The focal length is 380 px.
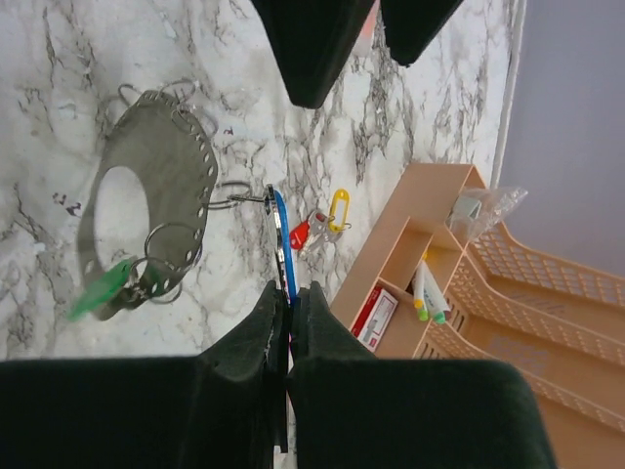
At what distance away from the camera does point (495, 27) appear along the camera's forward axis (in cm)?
57.9

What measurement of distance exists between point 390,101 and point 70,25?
326 millimetres

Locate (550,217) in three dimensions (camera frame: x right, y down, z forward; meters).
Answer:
(0.383, -0.032, 0.619)

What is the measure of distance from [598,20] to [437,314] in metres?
0.529

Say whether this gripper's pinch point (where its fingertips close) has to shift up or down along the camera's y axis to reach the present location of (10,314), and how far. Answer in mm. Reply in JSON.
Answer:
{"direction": "down", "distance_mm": 32}

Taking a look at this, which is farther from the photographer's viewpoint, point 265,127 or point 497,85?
point 497,85

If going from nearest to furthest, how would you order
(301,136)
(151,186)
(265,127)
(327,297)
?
(151,186), (265,127), (301,136), (327,297)

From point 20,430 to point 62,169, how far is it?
28.0 cm

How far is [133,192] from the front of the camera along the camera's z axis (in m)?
0.293

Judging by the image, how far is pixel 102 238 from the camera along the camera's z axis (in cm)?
28.2

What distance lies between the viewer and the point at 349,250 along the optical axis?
45.5 cm

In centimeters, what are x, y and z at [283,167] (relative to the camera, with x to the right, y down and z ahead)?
(-3.1, -6.8, 37.5)

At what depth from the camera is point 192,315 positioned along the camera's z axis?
0.340 metres

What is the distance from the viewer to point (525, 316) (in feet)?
1.731

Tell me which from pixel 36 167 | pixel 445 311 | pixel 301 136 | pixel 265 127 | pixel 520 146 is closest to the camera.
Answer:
pixel 36 167

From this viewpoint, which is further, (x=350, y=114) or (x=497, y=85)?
(x=497, y=85)

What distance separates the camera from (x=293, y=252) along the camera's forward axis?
15.76 inches

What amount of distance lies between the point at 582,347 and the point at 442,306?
0.253 metres

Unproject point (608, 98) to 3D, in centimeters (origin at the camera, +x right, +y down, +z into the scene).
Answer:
(43.2, -20.5, 55.7)

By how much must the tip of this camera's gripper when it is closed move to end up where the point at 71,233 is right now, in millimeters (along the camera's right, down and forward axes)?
(-167, -22, 120)

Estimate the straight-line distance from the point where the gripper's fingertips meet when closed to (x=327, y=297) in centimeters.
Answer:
30.1

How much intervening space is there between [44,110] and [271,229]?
200 millimetres

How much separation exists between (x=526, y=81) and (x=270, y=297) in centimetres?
70.4

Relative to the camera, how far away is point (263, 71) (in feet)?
1.125

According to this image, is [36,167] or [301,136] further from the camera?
[301,136]

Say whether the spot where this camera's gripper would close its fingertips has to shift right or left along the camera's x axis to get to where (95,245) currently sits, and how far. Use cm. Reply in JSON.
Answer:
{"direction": "left", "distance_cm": 15.7}

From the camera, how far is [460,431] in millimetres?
30
